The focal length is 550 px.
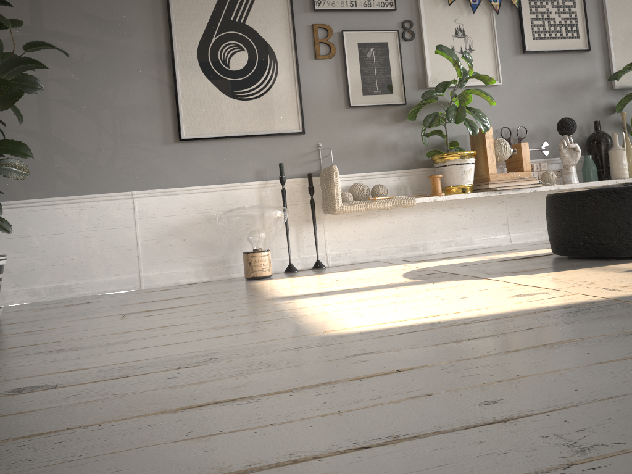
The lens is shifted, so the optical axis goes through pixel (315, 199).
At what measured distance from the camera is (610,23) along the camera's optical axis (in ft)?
13.9

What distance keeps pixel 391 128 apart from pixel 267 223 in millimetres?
1225

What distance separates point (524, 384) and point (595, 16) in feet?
13.5

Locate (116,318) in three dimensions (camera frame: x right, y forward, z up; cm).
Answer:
(-81, 223, -49)

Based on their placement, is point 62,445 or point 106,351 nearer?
point 62,445

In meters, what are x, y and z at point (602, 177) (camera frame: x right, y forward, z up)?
(2.10, 4.00, 0.16)

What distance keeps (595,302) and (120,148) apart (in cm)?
274

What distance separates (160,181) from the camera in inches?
134

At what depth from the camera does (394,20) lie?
12.6ft

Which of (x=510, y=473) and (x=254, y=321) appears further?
(x=254, y=321)

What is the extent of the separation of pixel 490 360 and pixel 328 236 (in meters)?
2.51

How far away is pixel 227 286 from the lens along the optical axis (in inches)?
118

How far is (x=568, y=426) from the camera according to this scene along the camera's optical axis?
789 millimetres

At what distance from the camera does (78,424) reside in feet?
3.26

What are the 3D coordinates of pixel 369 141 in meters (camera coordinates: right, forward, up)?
(0.37, 3.74, 0.40)

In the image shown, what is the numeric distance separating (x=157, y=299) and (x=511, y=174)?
2416 mm

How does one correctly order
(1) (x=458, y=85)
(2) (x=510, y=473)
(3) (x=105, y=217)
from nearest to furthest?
1. (2) (x=510, y=473)
2. (3) (x=105, y=217)
3. (1) (x=458, y=85)

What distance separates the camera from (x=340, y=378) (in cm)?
111

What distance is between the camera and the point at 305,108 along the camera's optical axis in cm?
364

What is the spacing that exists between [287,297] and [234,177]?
4.43 feet

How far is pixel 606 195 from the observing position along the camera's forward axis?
252 cm

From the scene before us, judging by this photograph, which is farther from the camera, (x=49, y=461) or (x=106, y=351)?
(x=106, y=351)

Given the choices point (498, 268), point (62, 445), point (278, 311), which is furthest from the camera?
point (498, 268)
